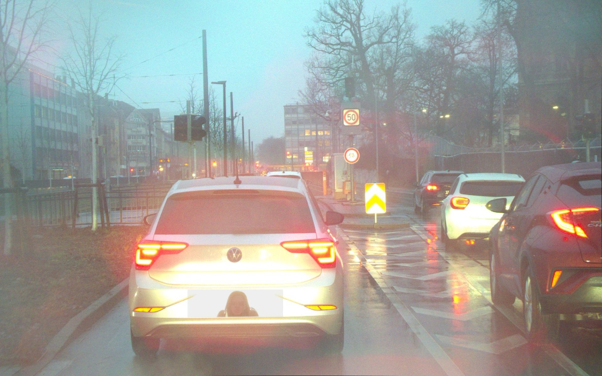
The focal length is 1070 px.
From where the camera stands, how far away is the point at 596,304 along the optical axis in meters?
8.16

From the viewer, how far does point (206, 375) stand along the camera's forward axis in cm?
770

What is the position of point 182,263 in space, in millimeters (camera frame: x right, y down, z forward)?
(-853, 581, 7854)

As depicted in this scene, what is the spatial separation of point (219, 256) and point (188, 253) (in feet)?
0.76

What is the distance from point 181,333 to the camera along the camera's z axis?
782 centimetres

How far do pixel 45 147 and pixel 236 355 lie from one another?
2006 mm

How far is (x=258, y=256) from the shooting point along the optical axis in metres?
7.86

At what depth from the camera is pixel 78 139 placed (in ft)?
24.1

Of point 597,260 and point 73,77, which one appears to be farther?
point 597,260

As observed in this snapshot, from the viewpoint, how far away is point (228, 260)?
786 centimetres

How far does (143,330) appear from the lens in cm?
776

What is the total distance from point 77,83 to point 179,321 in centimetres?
187

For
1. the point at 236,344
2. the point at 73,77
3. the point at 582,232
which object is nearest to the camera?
the point at 73,77

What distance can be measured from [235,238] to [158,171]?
2.43 ft

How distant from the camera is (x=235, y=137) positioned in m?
7.82

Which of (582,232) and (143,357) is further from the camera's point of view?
(582,232)

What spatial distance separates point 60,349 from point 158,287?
55.0 inches

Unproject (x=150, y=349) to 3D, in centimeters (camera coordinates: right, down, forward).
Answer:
(-107, 119, 776)

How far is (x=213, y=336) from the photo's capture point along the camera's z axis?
306 inches

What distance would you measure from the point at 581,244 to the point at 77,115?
393 cm

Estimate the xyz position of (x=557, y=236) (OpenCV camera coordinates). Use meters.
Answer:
(2.04, 0.41, 8.50)

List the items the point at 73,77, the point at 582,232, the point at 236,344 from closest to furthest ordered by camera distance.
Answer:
the point at 73,77
the point at 236,344
the point at 582,232
